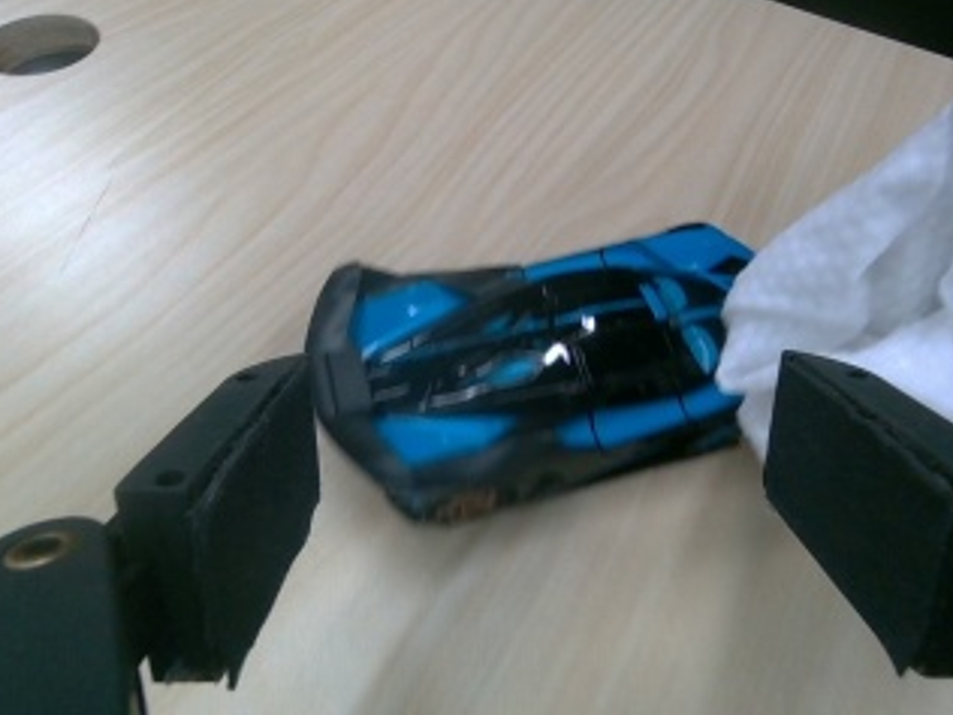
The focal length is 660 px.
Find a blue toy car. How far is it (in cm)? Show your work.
Position in the image: (514, 381)
Opposite edges: (525, 269), (552, 491)
Size in pixels = √((552 - 525)² + (491 - 269)²) = 224 px
Physical size ≈ 6.1 cm
Distance = focal length × physical size / size in pixels = 660 × 6.1 / 224 = 18.0 cm
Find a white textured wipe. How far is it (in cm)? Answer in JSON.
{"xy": [882, 285], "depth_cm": 12.3}
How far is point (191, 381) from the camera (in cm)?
19.2
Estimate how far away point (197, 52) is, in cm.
28.7
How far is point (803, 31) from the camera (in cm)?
32.8
